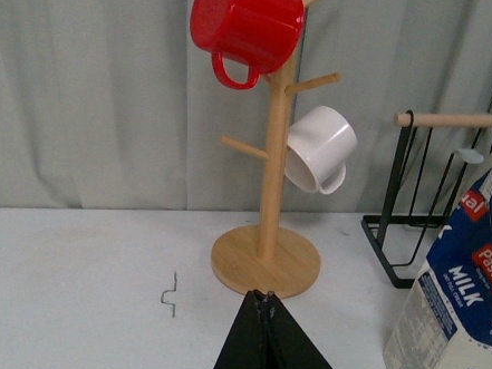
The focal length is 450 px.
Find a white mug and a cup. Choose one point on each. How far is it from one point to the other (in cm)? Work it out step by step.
White mug: at (321, 138), depth ~ 44.4 cm
Cup: at (246, 18), depth ~ 33.1 cm
Difference across the image ~ 11.2 cm
Depth difference = 44.4 - 33.1 = 11.3 cm
Straight-line distance = sqrt(difference across the image**2 + depth difference**2) = sqrt(11.2**2 + 11.3**2) = 15.9 cm
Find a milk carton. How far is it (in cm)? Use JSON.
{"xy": [461, 345], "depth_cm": 29.1}
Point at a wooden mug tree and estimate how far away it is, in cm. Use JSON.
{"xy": [268, 258], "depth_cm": 50.4}
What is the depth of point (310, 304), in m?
0.467
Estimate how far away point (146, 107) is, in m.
0.509
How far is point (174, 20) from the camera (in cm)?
45.8
